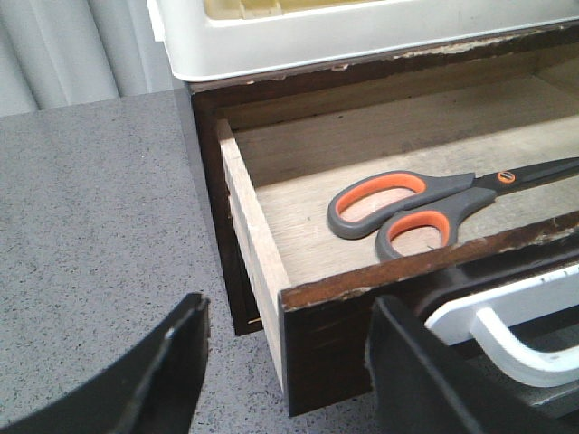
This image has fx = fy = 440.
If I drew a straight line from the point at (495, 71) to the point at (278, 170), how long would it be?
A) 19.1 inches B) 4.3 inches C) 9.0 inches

C) 9.0 inches

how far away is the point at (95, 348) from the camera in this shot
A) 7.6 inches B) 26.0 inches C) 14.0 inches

C) 14.0 inches

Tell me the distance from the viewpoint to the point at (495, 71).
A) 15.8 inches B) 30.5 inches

A) 15.8 inches

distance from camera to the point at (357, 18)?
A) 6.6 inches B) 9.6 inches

B) 9.6 inches

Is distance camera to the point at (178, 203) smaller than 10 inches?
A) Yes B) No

B) No

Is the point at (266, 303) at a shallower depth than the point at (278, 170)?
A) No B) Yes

B) Yes

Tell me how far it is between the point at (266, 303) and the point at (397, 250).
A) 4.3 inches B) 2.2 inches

A) 4.3 inches

